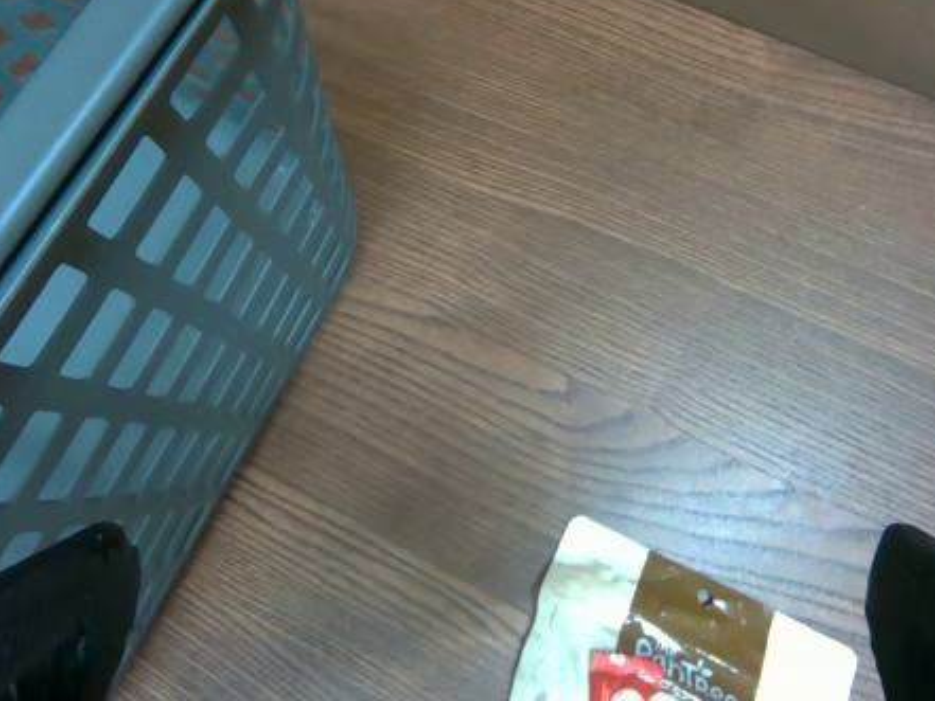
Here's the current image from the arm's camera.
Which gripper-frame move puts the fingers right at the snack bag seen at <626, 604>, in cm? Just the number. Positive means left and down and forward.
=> -6.7, 21.1, 18.0
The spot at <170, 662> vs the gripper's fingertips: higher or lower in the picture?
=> lower
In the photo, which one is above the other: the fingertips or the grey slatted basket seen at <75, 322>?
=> the grey slatted basket seen at <75, 322>
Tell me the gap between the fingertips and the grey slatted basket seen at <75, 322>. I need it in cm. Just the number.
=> 13.7
